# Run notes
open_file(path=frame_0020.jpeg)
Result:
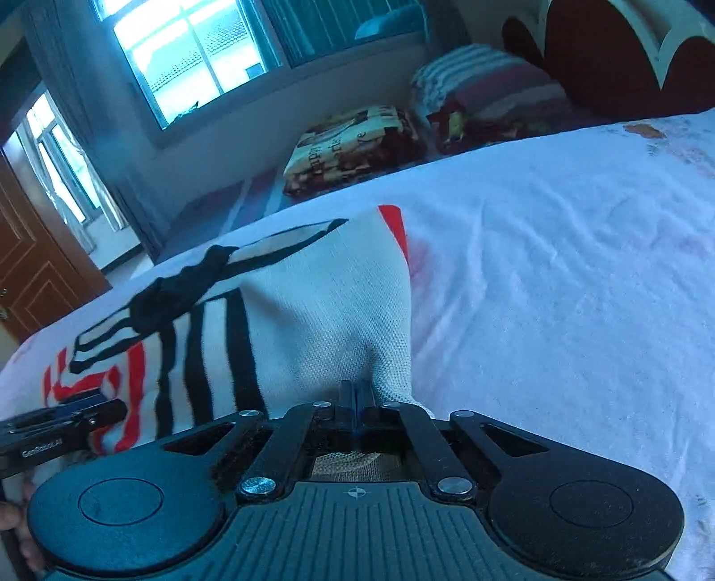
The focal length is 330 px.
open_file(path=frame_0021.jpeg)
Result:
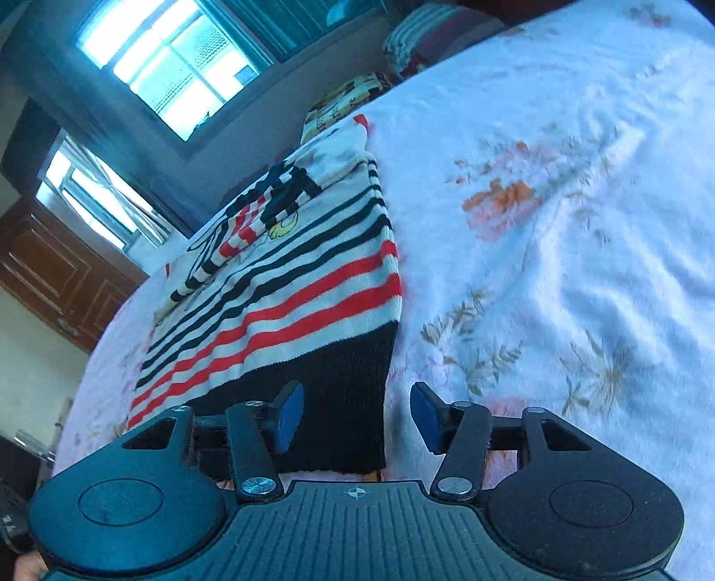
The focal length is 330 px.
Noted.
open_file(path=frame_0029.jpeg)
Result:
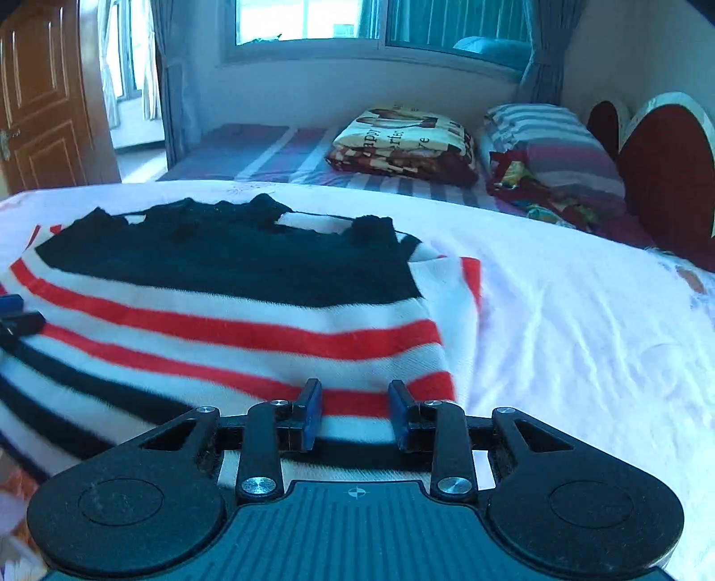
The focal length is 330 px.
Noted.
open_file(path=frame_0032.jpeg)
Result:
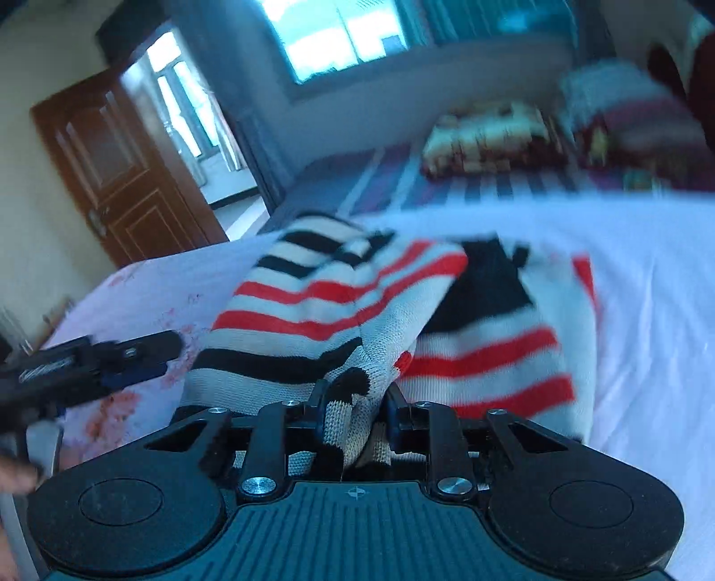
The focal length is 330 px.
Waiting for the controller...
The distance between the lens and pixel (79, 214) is 147.3 centimeters.
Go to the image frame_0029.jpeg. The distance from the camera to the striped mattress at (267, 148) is 122.7 centimeters.
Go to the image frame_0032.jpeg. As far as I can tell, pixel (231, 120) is 147.7 centimeters from the camera.
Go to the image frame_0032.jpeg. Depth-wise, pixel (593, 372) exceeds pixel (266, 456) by 8.1 centimeters.
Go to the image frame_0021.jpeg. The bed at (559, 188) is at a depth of 21.2 centimeters.
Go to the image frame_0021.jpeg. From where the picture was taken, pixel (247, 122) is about 170.1 centimeters away.
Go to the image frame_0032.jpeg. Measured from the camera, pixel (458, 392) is 15.4 centimeters away.
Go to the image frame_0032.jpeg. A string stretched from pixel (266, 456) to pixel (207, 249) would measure 54.8 centimeters.
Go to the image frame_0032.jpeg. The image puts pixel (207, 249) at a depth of 53.8 centimeters.
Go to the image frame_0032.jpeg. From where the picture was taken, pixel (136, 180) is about 176.2 centimeters away.
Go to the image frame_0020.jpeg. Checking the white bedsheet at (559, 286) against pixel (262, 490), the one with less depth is pixel (262, 490).
